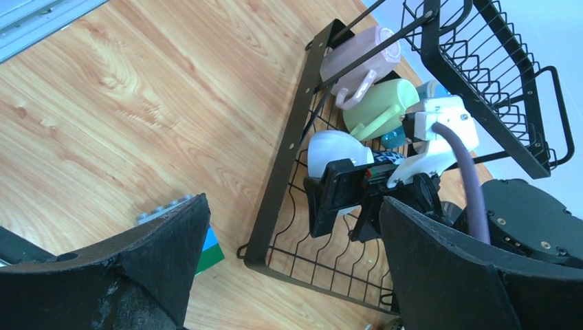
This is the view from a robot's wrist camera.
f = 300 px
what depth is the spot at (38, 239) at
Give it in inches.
About 10.4 in.
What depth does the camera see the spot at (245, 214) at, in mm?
About 389 mm.
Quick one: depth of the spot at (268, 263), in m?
About 0.370 m.
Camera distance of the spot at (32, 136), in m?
About 0.278 m.
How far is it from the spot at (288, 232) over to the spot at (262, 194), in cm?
About 6.5 cm.
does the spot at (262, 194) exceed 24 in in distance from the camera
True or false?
False.
